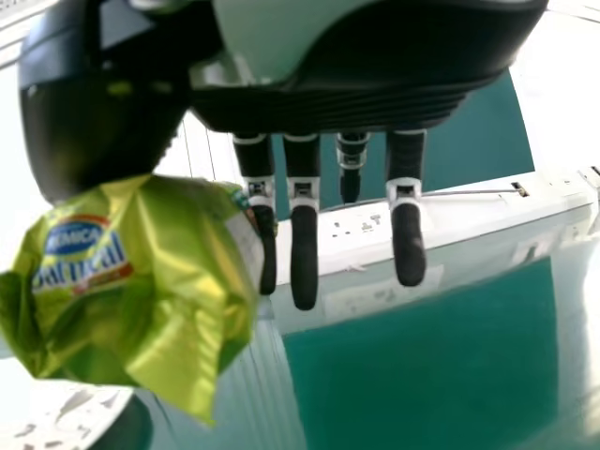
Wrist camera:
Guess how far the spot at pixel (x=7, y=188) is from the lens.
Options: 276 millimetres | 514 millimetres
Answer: 514 millimetres
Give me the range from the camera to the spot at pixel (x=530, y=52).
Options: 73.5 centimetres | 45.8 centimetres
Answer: 73.5 centimetres
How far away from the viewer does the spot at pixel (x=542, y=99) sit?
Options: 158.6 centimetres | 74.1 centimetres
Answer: 74.1 centimetres
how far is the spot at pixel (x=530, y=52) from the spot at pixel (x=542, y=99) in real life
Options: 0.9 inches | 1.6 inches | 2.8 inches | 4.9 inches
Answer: 4.9 inches
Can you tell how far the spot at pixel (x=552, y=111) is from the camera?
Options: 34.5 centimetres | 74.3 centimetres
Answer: 74.3 centimetres
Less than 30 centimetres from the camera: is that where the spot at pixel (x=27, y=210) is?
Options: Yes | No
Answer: No
